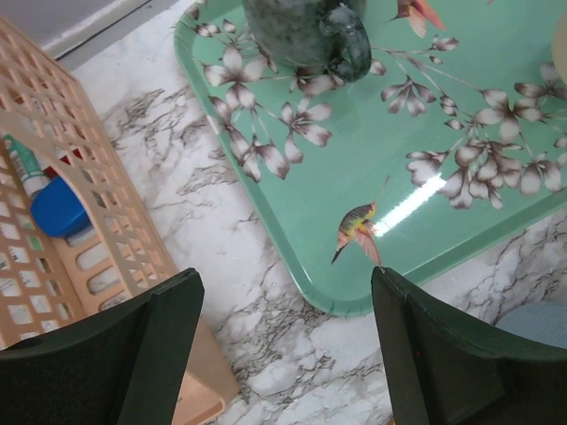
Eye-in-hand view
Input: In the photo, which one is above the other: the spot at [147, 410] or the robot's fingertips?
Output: the robot's fingertips
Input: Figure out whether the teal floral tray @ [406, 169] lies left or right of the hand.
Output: right
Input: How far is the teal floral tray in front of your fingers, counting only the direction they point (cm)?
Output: 14.9 cm
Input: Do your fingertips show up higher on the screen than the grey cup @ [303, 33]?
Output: no
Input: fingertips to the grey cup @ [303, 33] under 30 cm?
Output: yes
